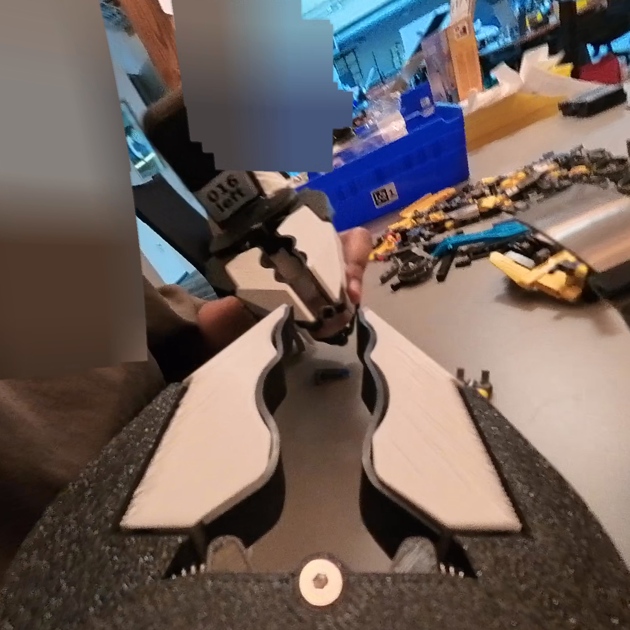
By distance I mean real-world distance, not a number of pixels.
dist point (490,225) to point (553,63)	56.2 cm
point (553,63) vs point (458,205) nearer	Point (458,205)
point-to-point distance point (155,32)–point (403,165)	163.2 cm
depth of point (490,225)	43.6 cm
point (598,27) depth estimate	281.8 cm
depth difference (point (155,32) farther than point (403,165))	107.8 cm
point (629,395) depth	18.6 cm
